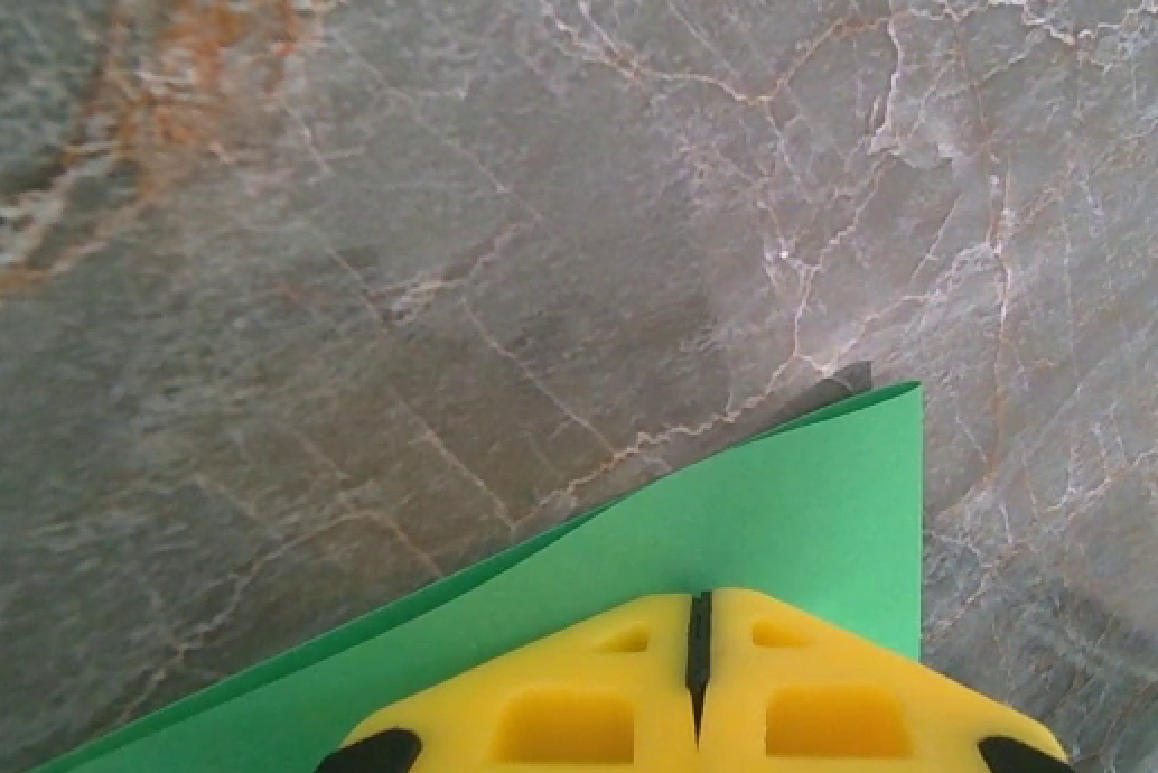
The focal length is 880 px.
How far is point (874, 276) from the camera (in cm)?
9.6
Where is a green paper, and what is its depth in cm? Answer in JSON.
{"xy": [807, 514], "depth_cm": 9.5}
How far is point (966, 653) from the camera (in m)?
0.13
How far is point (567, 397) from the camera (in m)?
0.08
